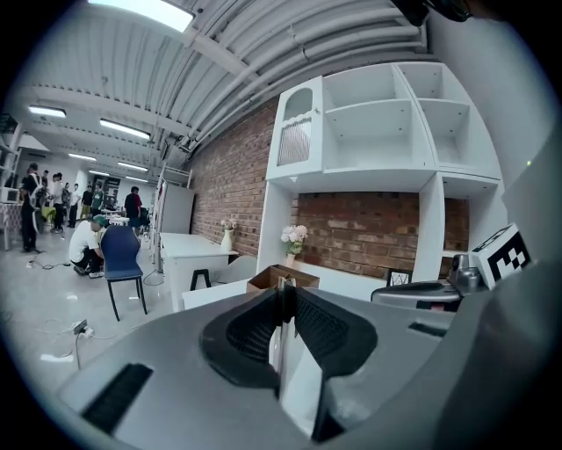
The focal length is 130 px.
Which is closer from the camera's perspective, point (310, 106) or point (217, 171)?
point (310, 106)

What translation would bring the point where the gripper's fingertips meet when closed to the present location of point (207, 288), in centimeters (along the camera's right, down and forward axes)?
(-30.7, 20.4, 34.7)

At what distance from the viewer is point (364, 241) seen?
0.642m

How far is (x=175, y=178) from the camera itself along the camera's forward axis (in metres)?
2.362

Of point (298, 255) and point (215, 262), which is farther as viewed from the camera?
point (215, 262)

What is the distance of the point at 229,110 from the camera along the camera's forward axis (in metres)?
1.478

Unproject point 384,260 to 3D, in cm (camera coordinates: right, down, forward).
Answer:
(52.1, 18.7, 57.2)

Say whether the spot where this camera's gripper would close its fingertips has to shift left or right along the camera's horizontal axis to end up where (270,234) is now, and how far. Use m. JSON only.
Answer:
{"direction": "left", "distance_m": 0.072}

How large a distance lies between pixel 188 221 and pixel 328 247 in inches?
93.78

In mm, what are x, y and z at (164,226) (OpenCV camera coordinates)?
(-1952, 34, 1765)

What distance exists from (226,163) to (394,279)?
2012 millimetres

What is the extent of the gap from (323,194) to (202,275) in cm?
107.6

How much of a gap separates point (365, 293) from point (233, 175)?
163.9cm

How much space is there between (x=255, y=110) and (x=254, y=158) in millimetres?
844

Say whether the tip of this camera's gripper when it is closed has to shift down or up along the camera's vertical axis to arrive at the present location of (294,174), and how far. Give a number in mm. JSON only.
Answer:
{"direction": "up", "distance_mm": 271}

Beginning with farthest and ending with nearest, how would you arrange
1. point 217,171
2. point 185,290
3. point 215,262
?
point 217,171
point 215,262
point 185,290

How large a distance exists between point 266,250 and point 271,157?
49.2cm

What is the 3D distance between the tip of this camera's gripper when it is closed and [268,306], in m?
0.027

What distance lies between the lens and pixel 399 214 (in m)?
0.548

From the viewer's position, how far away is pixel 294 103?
1.987 feet

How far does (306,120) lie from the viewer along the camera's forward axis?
0.550 m

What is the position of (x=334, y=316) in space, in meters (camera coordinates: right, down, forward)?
(0.030, 0.054, 0.066)

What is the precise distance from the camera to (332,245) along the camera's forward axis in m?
0.747

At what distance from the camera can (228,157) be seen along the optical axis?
1602 mm

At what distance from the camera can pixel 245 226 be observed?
48.31 inches

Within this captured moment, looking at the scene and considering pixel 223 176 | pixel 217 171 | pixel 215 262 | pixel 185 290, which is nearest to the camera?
pixel 185 290
